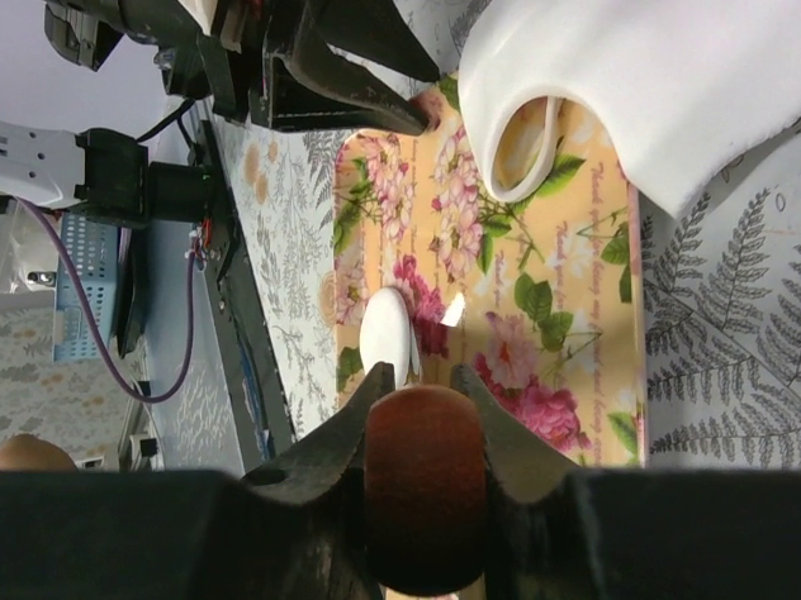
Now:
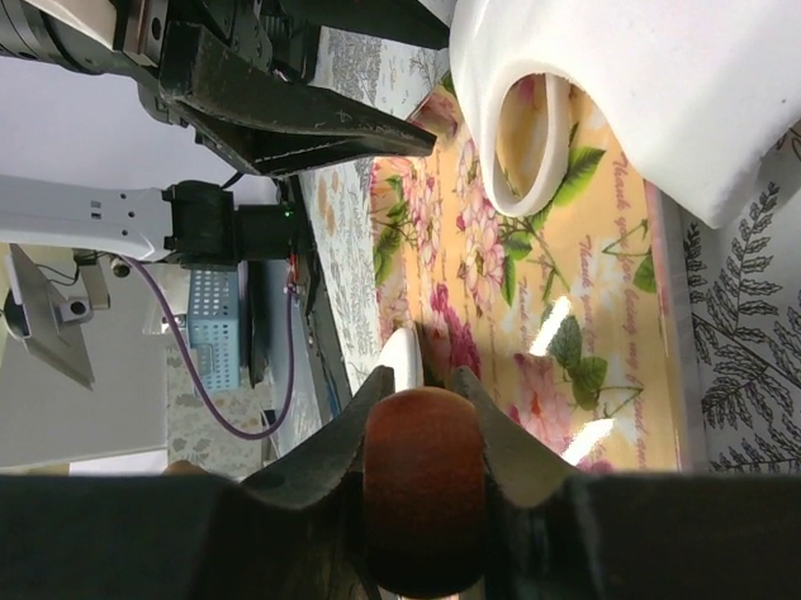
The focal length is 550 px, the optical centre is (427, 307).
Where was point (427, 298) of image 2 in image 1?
[390, 267]
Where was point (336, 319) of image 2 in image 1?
[259, 285]
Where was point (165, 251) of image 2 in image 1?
[74, 199]
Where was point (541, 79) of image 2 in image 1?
[543, 100]
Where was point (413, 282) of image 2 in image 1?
[373, 254]
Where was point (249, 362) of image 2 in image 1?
[120, 330]
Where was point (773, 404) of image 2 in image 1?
[694, 336]
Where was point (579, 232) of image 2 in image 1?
[557, 218]
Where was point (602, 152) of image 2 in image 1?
[583, 160]
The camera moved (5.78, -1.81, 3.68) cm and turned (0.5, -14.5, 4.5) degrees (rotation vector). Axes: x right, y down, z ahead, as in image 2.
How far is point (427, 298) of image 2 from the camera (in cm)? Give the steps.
Same point in image 1: (390, 267)
Lens distortion: small
Corrected for the turn = (390, 267) rotated by (-0.5, 14.5, -4.5) degrees = (527, 269)
Parallax in x = 527 - 427 = 100 px
Pixels from centre = 527 - 427 = 100 px
Depth = (focal length × move right - pixels from centre × move ahead) / parallax = (550 × 5.78 - 100 × 3.68) / 100 = (3179 - 368) / 100 = 2811 / 100 = 28.1 cm
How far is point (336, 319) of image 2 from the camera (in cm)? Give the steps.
Same point in image 1: (259, 285)
Lens distortion: small
Corrected for the turn = (259, 285) rotated by (-0.5, 14.5, -4.5) degrees = (402, 298)
Parallax in x = 402 - 336 = 66 px
Pixels from centre = 402 - 427 = -25 px
Depth = (focal length × move right - pixels from centre × move ahead) / parallax = (550 × 5.78 - (-25) × 3.68) / 66 = (3179 - (-92)) / 66 = 3271 / 66 = 49.6 cm
